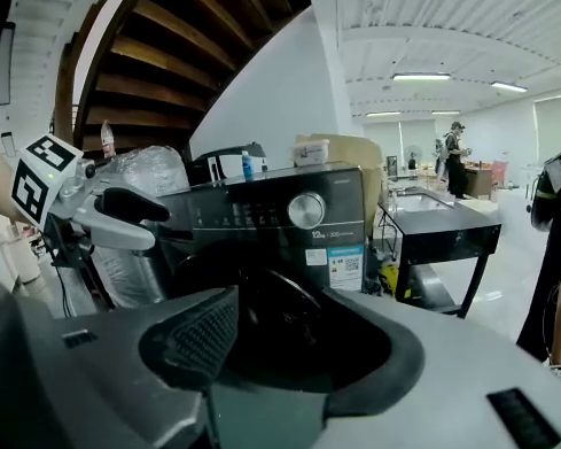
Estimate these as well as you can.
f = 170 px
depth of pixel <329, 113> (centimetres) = 141
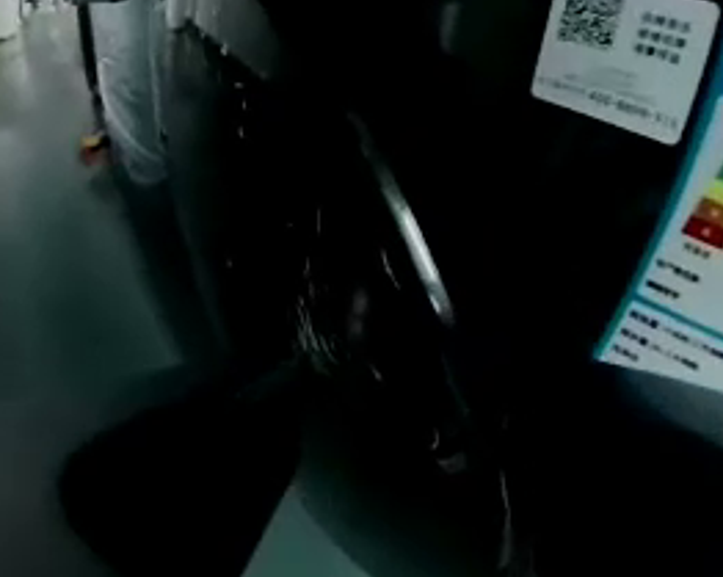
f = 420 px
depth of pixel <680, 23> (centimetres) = 6
